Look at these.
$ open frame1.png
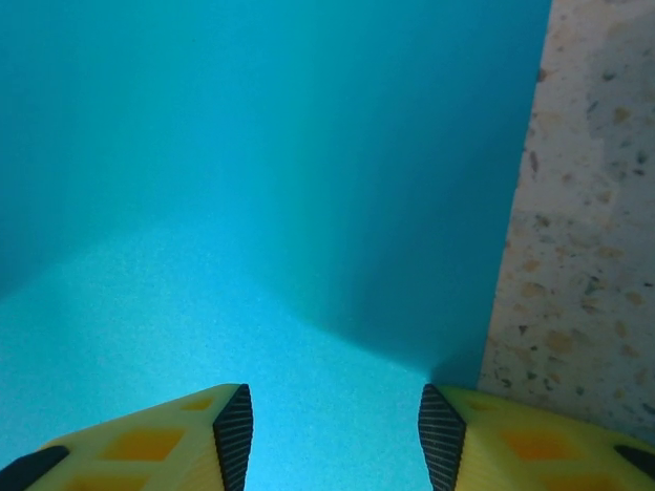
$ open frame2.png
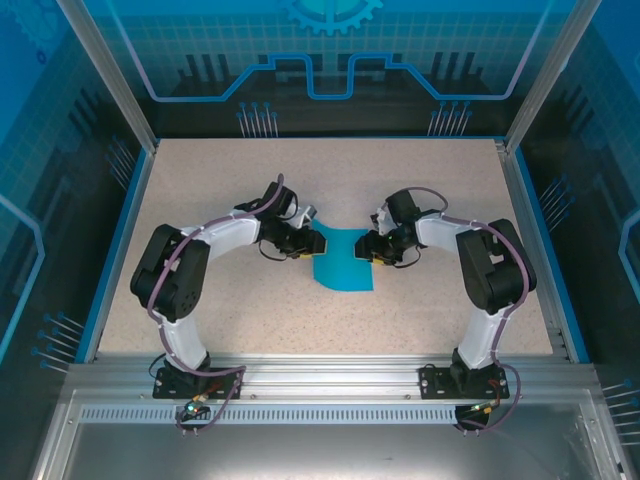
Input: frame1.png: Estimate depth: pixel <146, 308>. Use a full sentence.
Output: The picture puts pixel <146, 308> at a depth of 6 inches.
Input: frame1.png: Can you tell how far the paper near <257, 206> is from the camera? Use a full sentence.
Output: The paper near <257, 206> appears at a camera distance of 4 inches.
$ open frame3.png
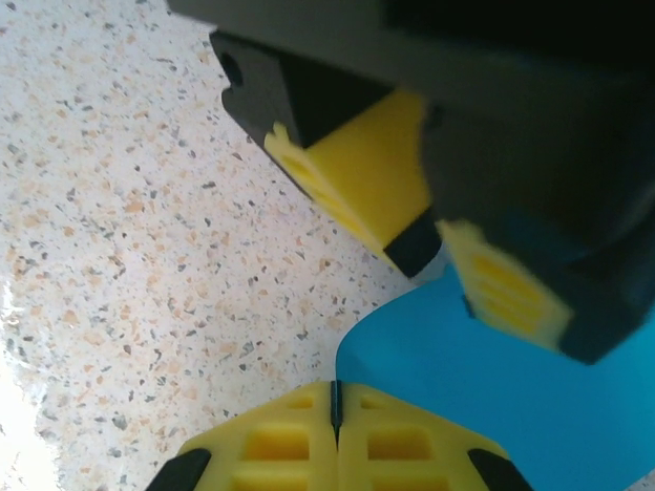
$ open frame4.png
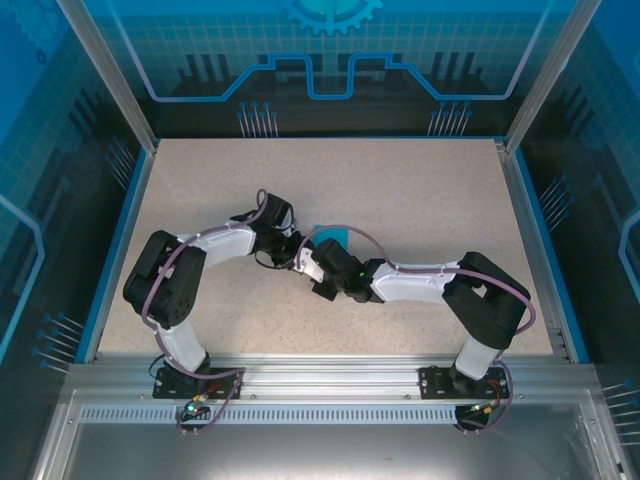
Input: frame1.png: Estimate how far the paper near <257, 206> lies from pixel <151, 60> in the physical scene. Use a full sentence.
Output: In the real scene, pixel <151, 60> and the paper near <257, 206> are separated by 2 inches, point to point.
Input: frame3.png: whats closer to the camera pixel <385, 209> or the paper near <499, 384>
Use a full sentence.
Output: Of the two, pixel <385, 209> and the paper near <499, 384>, the one nearest the camera is pixel <385, 209>.
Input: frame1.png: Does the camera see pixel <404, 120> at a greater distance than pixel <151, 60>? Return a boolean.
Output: false
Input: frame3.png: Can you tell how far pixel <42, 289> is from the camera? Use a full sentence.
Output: The depth at pixel <42, 289> is 5 inches.
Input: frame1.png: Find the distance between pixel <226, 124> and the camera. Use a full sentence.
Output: The camera's distance to pixel <226, 124> comes out to 4 inches.
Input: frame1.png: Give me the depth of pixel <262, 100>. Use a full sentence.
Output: In camera coordinates, pixel <262, 100> has a depth of 4 inches.
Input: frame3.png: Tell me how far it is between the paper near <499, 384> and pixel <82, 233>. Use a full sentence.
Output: Measured point to point, the paper near <499, 384> and pixel <82, 233> are 6 inches apart.
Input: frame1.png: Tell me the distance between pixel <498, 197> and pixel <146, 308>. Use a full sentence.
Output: The direct distance between pixel <498, 197> and pixel <146, 308> works out to 5 inches.
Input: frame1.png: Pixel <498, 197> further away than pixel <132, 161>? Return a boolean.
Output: false
